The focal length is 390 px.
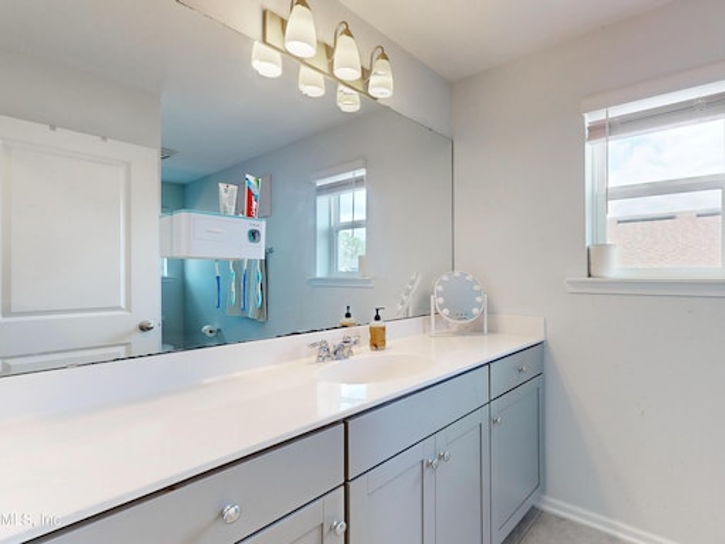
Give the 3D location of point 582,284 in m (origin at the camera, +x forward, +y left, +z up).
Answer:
(1.76, -1.01, -0.06)

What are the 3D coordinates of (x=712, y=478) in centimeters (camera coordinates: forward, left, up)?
(149, -137, -81)

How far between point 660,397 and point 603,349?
0.27 m

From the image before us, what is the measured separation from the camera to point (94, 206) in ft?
3.36

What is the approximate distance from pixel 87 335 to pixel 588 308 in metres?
1.89

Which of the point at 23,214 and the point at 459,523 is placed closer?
the point at 23,214

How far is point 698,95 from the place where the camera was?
59.9 inches

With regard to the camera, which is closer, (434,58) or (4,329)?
(4,329)

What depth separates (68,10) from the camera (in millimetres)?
991

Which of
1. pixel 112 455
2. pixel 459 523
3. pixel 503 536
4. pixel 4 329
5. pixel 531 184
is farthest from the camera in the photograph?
pixel 531 184

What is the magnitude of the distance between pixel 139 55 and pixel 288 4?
1.92 ft

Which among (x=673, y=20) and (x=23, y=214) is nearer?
(x=23, y=214)

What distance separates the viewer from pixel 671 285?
1544 millimetres

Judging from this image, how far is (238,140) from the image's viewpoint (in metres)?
1.34

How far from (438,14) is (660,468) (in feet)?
6.96

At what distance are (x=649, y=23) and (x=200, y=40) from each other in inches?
69.8

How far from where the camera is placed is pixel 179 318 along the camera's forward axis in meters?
1.17

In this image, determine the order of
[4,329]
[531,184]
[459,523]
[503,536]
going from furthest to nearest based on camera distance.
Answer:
[531,184]
[503,536]
[459,523]
[4,329]

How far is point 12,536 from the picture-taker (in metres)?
0.51

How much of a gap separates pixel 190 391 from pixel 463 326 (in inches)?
57.4

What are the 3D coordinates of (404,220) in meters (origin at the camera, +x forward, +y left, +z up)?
(2.01, -0.22, 0.27)

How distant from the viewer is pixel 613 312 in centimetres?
169

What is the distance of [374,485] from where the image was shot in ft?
3.30
